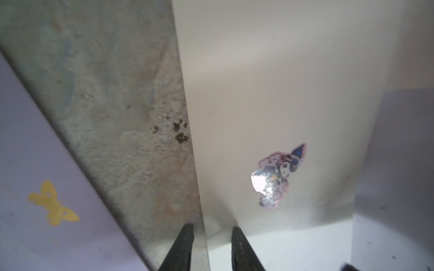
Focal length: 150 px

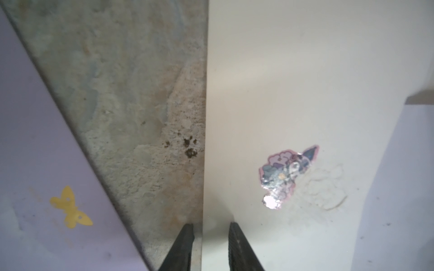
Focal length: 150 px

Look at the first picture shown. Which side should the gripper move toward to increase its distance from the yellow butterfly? right
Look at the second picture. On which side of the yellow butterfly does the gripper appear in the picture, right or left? right
